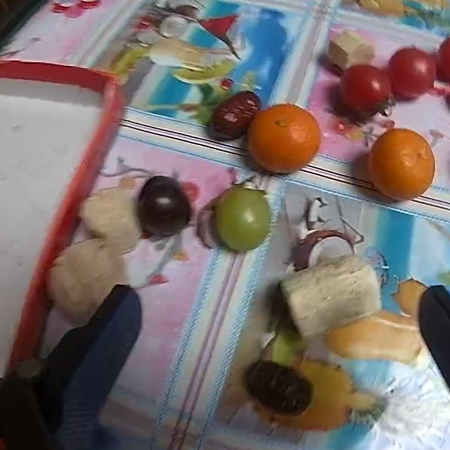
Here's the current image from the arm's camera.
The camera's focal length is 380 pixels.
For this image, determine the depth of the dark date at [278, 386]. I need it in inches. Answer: Close to 5.1 in.
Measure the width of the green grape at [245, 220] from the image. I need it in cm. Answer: About 2.6 cm across.
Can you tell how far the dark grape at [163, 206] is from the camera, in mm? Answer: Estimated at 157 mm.
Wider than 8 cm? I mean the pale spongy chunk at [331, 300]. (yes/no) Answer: No
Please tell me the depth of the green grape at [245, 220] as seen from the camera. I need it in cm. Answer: I'd estimate 15.8 cm.
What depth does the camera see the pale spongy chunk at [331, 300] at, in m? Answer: Its depth is about 0.138 m.
